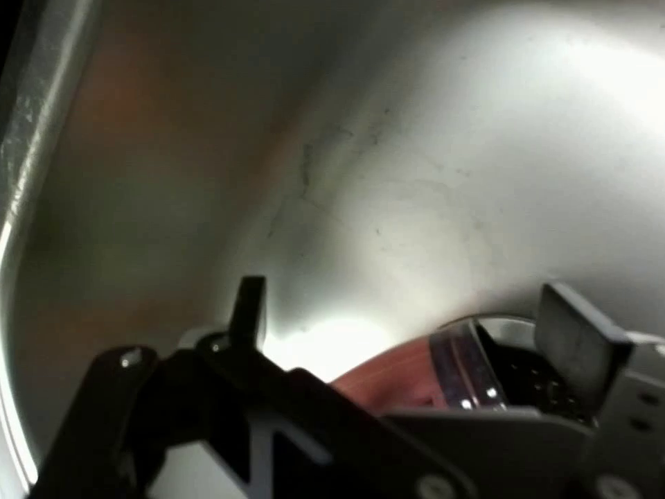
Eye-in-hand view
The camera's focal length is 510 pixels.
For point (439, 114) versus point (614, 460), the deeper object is point (439, 114).
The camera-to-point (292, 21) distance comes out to 24.5 cm.
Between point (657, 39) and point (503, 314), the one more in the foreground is point (657, 39).
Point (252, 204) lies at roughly 30.0 cm from the camera.
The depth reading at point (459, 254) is 26.7 cm.
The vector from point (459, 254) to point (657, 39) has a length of 12.0 cm.
